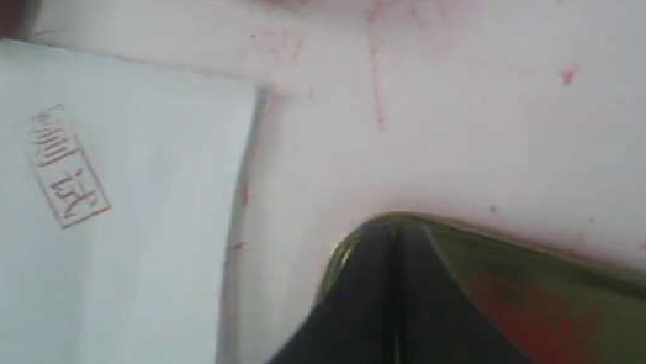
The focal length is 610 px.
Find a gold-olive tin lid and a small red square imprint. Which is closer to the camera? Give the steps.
Gold-olive tin lid: pixel (612, 335), depth ~ 18.2 cm
Small red square imprint: pixel (70, 182), depth ~ 21.1 cm
Depths: 18.2 < 21.1
Answer: gold-olive tin lid
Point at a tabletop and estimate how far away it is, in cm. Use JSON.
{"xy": [402, 3], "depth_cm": 18.6}
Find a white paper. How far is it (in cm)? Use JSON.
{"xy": [118, 260], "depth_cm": 21.2}
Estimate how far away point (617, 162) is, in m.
0.184
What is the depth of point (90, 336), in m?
0.218
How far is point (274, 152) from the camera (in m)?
0.200
